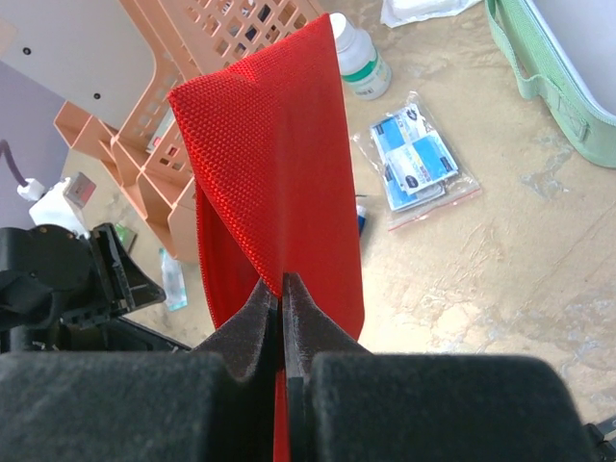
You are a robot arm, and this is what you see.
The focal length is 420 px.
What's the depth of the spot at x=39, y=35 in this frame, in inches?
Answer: 17.8
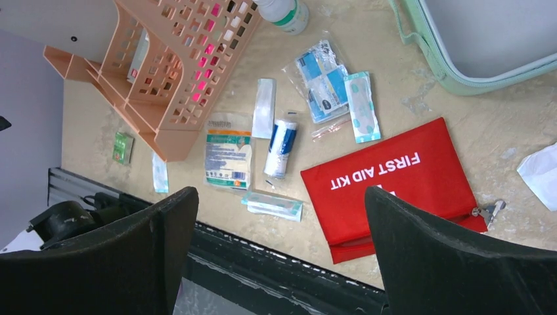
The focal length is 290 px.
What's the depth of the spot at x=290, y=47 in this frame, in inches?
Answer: 16.1
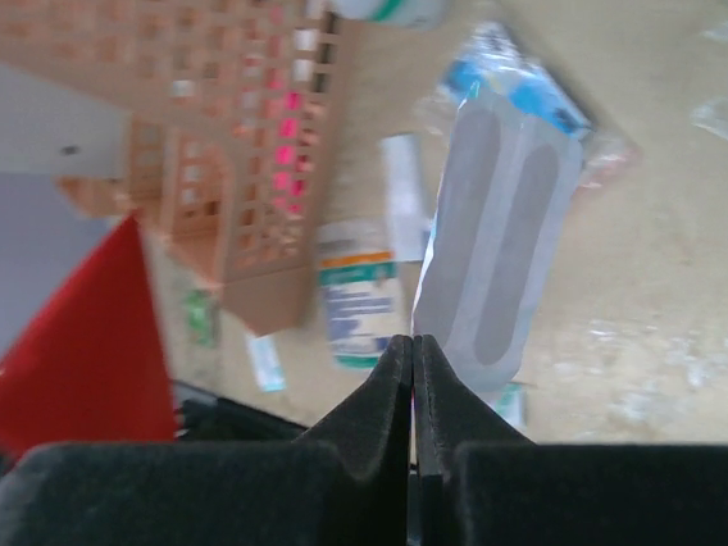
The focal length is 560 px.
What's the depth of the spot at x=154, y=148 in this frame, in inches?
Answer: 20.5
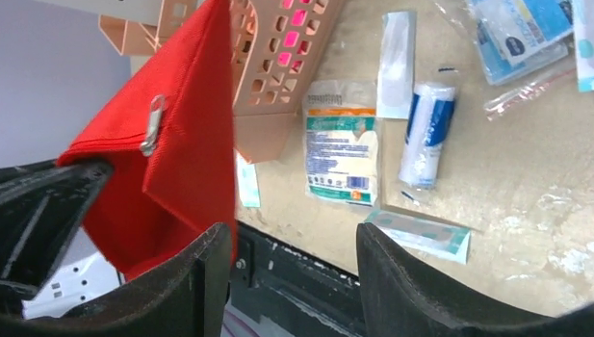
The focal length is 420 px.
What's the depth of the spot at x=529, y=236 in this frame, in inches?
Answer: 12.1
